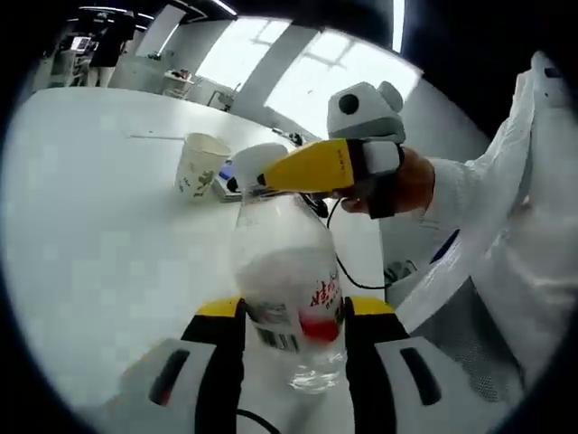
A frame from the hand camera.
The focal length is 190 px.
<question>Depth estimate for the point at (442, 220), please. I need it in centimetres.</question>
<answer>19.3 cm</answer>
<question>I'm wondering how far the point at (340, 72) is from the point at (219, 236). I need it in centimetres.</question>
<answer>292.4 cm</answer>
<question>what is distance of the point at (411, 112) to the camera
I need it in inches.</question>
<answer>74.5 in</answer>
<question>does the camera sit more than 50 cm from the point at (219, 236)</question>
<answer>No</answer>
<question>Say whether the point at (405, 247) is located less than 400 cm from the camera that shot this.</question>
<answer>Yes</answer>
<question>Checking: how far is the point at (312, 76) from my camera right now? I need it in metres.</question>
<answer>2.300 m</answer>
